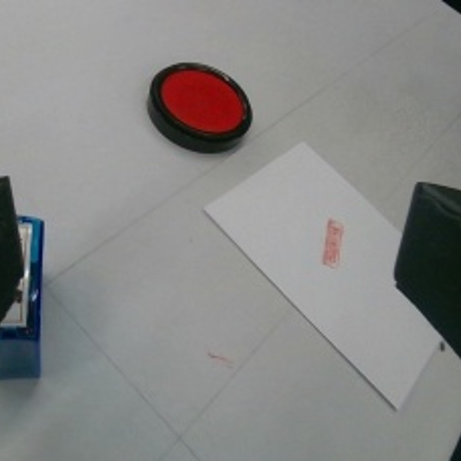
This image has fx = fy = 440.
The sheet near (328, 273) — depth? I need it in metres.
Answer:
0.257 metres.
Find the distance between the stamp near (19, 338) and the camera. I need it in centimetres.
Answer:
14.9 centimetres.
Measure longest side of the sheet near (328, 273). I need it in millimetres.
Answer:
147 millimetres.
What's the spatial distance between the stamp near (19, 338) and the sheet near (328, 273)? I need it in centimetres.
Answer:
17.9 centimetres.
